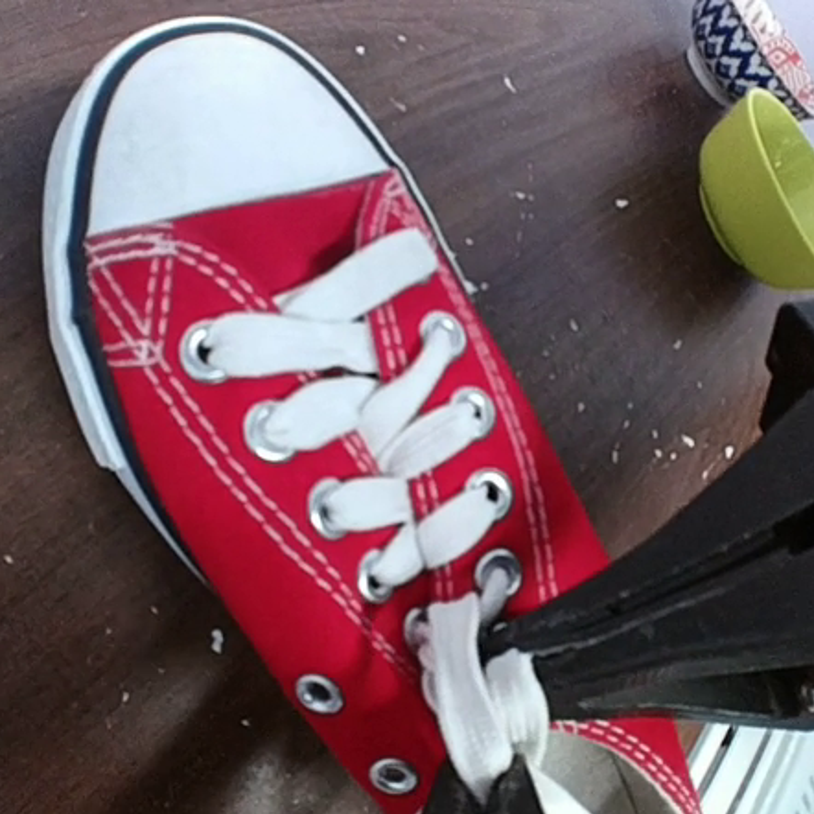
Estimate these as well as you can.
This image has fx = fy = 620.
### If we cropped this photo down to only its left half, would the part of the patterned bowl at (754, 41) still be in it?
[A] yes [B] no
[B] no

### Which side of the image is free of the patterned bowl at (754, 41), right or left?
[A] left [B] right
[A] left

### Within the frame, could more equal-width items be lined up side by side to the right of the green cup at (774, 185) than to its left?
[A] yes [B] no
[B] no

